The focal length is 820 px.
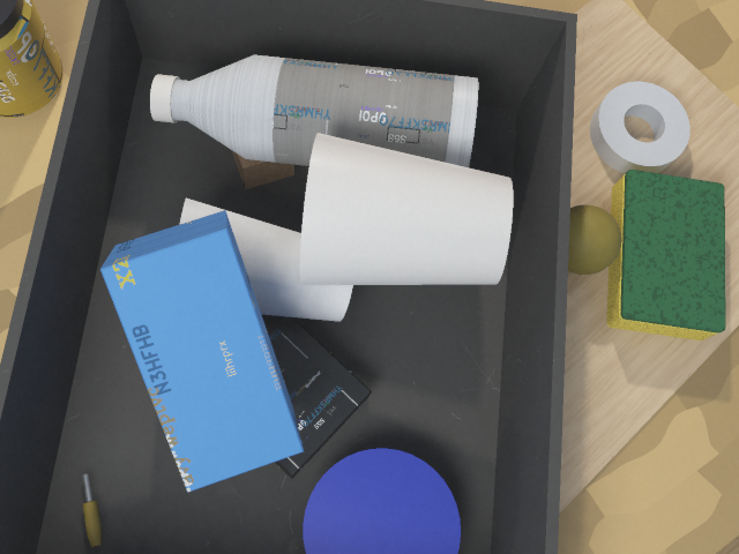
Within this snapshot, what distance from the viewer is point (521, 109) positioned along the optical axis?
0.62 m

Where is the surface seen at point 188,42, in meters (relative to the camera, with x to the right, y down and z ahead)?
(-0.130, -0.169, 0.587)

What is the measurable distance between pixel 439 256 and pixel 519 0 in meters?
0.32

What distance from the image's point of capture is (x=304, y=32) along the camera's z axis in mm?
561

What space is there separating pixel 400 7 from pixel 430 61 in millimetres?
64

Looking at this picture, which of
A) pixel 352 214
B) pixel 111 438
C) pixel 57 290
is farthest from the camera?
pixel 111 438

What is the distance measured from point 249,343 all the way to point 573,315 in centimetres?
26.7

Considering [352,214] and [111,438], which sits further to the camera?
[111,438]

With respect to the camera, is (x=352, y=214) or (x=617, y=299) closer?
(x=352, y=214)

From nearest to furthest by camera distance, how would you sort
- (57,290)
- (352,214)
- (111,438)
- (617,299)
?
(352,214) < (57,290) < (111,438) < (617,299)

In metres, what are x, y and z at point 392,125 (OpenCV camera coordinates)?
(0.014, -0.092, 0.497)

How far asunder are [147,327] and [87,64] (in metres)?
0.18

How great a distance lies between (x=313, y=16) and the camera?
54.3 centimetres

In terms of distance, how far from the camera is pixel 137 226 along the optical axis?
1.888 feet

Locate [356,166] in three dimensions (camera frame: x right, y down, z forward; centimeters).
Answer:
(-0.7, -5.8, 43.3)

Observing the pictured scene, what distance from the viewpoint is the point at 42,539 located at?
1.676 ft

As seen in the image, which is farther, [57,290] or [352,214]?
[57,290]

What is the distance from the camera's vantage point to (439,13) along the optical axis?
525 millimetres

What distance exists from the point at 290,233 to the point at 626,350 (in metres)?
0.26

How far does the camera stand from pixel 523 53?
0.56m

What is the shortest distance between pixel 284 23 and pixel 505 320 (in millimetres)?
255

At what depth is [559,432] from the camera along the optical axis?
0.44 meters

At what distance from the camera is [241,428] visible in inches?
17.08
